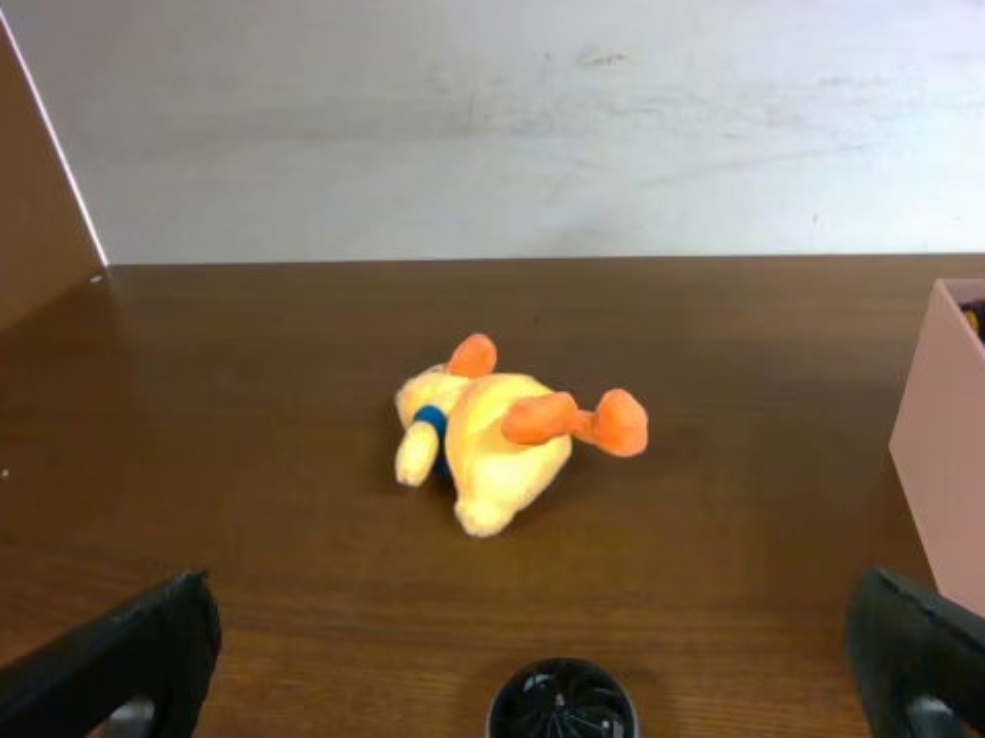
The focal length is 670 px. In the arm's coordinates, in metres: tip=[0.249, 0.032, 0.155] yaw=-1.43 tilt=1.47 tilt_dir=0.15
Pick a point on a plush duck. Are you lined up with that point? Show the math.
Plush duck: pixel (489, 423)
Spot straight below the gripper: below the image
Error right in the image ≈ -0.030 m
Error up in the image ≈ 0.194 m
Image right, in the arm's axes = (cos(yaw), sin(yaw)) = (cos(-1.43), sin(-1.43)) = (0.140, -0.990)
Image up, in the arm's axes = (-sin(yaw), cos(yaw)) = (0.990, 0.140)
Move = error right × image right + error up × image up = -0.030 × (0.140, -0.990) + 0.194 × (0.990, 0.140) = (0.188, 0.057) m
Goal = tip + move = (0.249, 0.032) + (0.188, 0.057) = (0.437, 0.089) m
Length of the move = √(0.188² + 0.057²) = 0.196 m
Lined up (within 0.02 m)? 0.196 ≥ 0.02, so no
